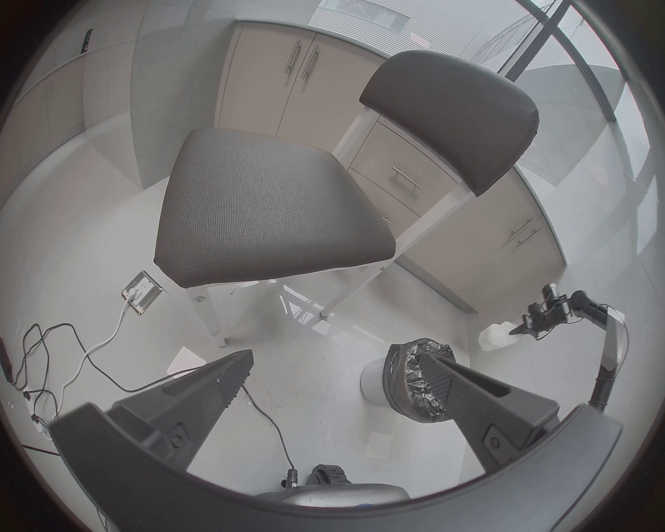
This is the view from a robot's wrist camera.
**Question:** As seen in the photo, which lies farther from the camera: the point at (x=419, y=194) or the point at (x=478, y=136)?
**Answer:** Looks like the point at (x=419, y=194).

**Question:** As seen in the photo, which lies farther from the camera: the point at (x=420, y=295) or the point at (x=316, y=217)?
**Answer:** Looks like the point at (x=420, y=295).

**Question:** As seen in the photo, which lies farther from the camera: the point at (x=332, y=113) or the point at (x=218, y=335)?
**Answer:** Looks like the point at (x=332, y=113).

